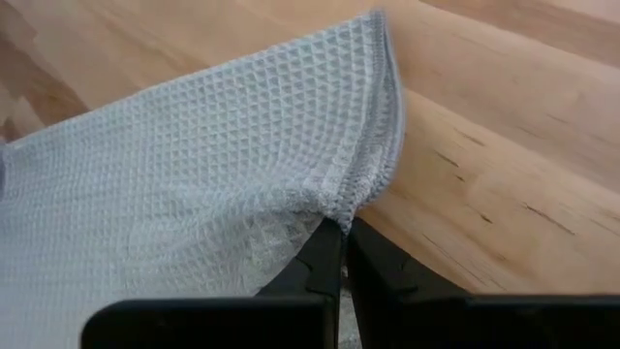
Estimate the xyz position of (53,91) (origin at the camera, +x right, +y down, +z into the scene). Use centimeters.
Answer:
(-23.3, -7.6, 28.0)

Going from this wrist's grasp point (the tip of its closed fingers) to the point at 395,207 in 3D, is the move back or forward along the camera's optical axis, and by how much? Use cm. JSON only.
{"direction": "forward", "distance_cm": 3.2}

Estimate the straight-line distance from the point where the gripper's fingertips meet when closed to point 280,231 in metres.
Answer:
0.040

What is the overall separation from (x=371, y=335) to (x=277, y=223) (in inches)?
2.96

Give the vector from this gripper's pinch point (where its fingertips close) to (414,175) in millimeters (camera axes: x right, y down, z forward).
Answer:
(35, -19, 33)

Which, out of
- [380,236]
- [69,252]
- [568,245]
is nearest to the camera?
[380,236]

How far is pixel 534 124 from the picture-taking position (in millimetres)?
130

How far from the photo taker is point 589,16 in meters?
0.130

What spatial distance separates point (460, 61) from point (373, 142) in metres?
0.059

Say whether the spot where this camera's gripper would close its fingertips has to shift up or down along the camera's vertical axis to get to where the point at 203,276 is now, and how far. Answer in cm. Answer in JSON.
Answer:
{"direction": "down", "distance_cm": 3.3}

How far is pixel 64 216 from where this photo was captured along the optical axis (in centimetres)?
22.7

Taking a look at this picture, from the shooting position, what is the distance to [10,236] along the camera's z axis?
246 millimetres

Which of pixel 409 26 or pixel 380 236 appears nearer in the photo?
pixel 380 236

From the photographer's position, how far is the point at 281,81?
16.7 cm

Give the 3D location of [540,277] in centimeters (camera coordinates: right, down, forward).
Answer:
(8.6, 3.8, 11.8)

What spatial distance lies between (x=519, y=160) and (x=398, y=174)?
1.93 inches

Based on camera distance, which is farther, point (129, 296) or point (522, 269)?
point (129, 296)

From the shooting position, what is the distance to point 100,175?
8.71 inches

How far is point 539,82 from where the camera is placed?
13.2 cm

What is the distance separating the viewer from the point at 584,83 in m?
0.126

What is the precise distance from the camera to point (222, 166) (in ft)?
0.579

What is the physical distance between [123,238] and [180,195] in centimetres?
5.3

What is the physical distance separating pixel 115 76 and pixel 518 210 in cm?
28.4

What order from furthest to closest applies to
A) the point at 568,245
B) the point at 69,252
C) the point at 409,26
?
the point at 69,252 → the point at 409,26 → the point at 568,245

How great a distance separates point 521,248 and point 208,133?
0.542 ft

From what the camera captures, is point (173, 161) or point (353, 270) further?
point (173, 161)

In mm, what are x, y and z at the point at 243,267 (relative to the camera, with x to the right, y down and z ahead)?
(-33, 43, 151)
